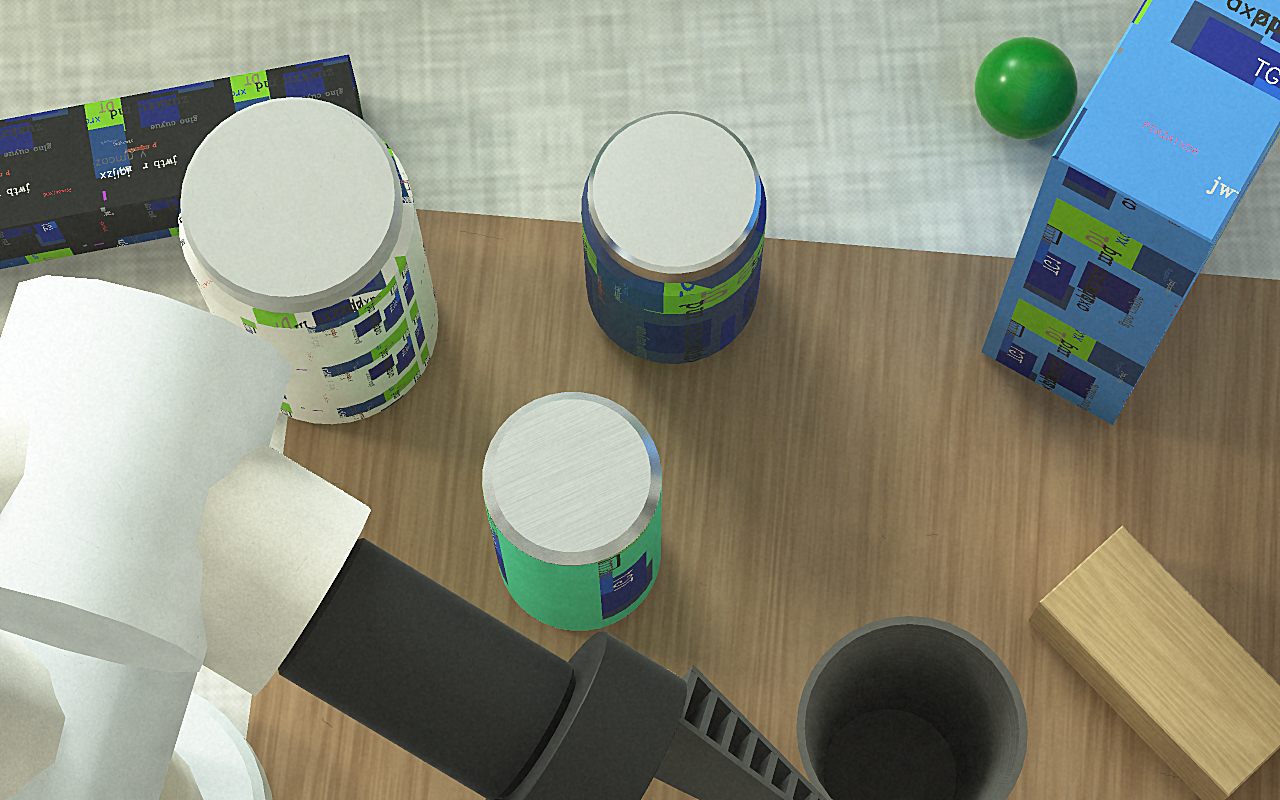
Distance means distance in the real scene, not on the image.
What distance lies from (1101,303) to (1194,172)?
0.10m

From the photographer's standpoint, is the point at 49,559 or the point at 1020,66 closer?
the point at 49,559

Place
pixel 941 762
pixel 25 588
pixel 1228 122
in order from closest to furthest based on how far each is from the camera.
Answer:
pixel 25 588
pixel 1228 122
pixel 941 762

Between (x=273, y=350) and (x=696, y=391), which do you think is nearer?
(x=273, y=350)

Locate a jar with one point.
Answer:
(673, 237)

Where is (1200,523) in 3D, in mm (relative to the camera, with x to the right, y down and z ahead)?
(228, 50, 1174)

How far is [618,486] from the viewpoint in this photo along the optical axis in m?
1.05

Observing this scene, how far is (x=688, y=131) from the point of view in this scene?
1102mm

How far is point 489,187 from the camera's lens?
3.994 ft

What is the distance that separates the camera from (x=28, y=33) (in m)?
1.24

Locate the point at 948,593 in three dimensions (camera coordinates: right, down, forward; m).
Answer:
(0.125, 0.078, 1.166)

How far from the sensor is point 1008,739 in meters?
1.06

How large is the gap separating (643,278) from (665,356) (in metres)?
0.08

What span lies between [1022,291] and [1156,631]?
14.4 cm

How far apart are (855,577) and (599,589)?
0.13 meters

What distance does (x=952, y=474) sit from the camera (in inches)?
46.46

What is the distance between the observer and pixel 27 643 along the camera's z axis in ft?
3.06

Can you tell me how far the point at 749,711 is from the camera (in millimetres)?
1152
